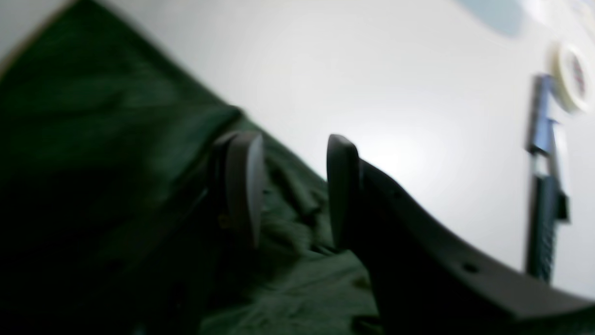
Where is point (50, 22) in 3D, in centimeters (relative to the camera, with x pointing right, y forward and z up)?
(-13.4, 14.0, 7.9)

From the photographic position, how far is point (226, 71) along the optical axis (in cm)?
18.4

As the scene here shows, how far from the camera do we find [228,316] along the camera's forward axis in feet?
0.494

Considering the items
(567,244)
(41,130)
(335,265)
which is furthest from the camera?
(567,244)

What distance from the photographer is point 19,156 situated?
0.415ft

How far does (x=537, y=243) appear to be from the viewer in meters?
0.338

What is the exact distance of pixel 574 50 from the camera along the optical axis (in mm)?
433

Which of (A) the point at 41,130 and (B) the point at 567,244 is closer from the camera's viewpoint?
(A) the point at 41,130

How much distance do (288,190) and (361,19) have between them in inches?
6.75

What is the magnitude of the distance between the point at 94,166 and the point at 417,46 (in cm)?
29.2

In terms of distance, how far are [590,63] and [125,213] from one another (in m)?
0.720

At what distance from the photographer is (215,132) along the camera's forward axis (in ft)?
0.559

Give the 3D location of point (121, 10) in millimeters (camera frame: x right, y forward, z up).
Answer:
(-107, 160, 96)

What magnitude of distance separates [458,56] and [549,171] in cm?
22.6

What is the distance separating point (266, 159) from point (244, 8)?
11.3 cm

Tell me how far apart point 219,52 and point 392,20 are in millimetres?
176

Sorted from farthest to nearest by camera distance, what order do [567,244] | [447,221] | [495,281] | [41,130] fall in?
[567,244] > [447,221] > [41,130] > [495,281]

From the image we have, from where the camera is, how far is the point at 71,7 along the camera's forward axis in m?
0.145

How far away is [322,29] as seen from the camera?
0.222 meters

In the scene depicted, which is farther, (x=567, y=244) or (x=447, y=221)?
(x=567, y=244)

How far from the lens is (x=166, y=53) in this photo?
6.52 inches

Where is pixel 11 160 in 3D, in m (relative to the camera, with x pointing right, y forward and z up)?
(-0.138, 0.125, 0.003)

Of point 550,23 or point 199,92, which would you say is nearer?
point 199,92
